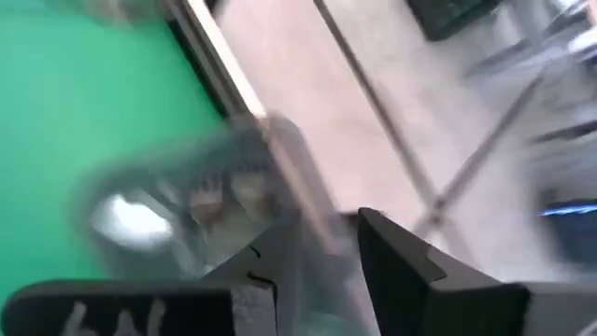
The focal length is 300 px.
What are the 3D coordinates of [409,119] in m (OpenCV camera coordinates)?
(0.703, -0.304, 1.915)

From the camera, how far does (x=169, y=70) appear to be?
0.865 feet

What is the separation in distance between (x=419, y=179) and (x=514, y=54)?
187.2 cm

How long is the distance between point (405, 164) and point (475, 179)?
30.32 inches

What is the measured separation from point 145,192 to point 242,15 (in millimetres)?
1399

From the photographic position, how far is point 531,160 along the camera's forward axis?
111.03 inches

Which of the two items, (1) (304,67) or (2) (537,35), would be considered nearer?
(1) (304,67)

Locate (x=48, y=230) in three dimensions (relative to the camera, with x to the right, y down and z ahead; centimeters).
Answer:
(-16.1, 4.0, 19.5)

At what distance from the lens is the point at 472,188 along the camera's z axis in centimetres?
213.0

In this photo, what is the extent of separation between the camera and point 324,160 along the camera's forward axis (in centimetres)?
144.7

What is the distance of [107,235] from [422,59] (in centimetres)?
240.3

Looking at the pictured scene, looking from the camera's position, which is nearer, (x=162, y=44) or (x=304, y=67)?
(x=162, y=44)

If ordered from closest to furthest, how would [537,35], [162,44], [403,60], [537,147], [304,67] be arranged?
1. [162,44]
2. [304,67]
3. [403,60]
4. [537,35]
5. [537,147]

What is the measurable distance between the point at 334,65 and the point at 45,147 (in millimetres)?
1598

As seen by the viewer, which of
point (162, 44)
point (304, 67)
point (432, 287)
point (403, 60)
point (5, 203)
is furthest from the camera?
point (403, 60)

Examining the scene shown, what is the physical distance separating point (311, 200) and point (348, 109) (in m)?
1.470

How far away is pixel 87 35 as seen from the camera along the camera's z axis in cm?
23.5

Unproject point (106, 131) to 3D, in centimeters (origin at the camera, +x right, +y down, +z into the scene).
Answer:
(-14.3, -2.7, 22.7)

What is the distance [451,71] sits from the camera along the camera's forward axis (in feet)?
7.882

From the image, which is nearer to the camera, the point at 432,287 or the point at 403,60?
the point at 432,287

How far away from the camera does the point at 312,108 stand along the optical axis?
1492mm

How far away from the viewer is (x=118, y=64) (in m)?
0.242

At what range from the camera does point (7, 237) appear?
0.604 ft
